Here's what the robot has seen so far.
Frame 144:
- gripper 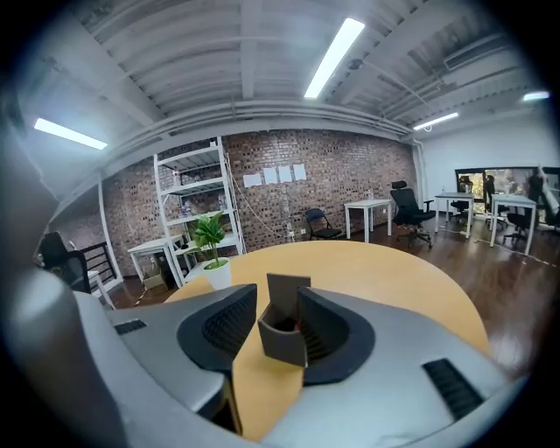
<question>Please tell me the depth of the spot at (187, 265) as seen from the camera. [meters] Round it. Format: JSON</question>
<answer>{"result_m": 2.1}</answer>
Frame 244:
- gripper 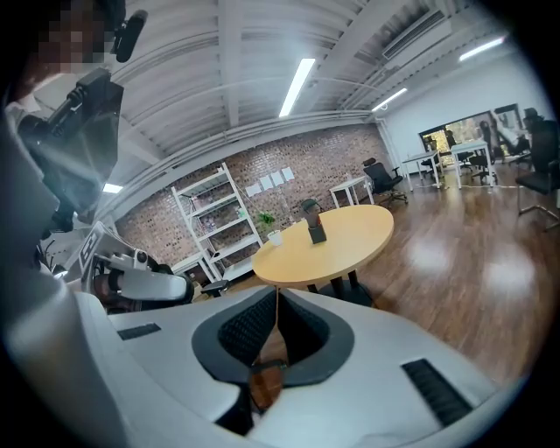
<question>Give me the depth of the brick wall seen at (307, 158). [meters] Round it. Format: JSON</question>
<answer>{"result_m": 2.9}</answer>
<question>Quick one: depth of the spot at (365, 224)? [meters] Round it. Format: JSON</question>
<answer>{"result_m": 0.7}</answer>
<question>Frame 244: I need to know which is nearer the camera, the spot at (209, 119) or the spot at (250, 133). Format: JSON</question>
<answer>{"result": "spot at (209, 119)"}</answer>
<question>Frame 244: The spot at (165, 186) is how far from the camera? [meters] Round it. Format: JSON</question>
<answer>{"result_m": 2.2}</answer>
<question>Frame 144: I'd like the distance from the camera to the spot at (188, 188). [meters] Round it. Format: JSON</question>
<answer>{"result_m": 1.5}</answer>
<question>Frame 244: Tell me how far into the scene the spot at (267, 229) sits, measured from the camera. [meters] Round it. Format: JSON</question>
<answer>{"result_m": 2.9}</answer>
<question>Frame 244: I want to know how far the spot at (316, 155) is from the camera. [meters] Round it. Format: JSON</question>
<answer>{"result_m": 3.0}</answer>
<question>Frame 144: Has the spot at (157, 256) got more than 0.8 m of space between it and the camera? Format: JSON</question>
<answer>{"result": true}</answer>
